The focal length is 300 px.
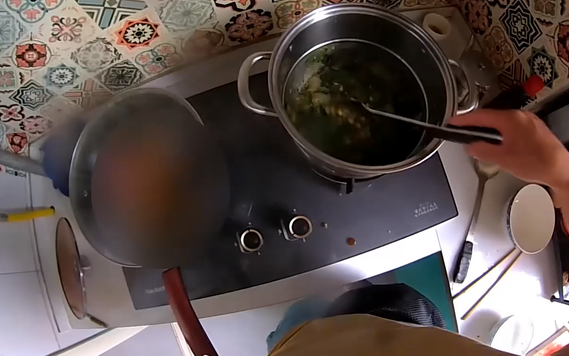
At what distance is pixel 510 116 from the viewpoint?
21.8 centimetres

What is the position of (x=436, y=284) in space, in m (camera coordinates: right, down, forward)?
(0.318, 0.228, 0.540)

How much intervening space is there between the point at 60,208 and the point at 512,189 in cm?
113.9

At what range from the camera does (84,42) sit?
0.41 meters

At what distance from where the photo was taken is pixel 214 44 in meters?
0.57

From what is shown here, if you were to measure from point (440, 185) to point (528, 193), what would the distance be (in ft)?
0.72

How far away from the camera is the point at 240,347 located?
4.232 ft

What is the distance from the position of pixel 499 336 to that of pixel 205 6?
0.95 meters

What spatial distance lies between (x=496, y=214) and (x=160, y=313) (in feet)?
2.55

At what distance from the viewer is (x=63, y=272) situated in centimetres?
57.0

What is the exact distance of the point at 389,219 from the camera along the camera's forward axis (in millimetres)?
562

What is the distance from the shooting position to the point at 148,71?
0.58 metres

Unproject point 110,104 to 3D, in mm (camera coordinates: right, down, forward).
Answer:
(-354, -143, 512)

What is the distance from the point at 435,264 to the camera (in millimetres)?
546

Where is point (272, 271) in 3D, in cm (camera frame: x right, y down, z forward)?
(-2.7, 19.7, 60.7)

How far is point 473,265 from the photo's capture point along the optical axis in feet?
1.73
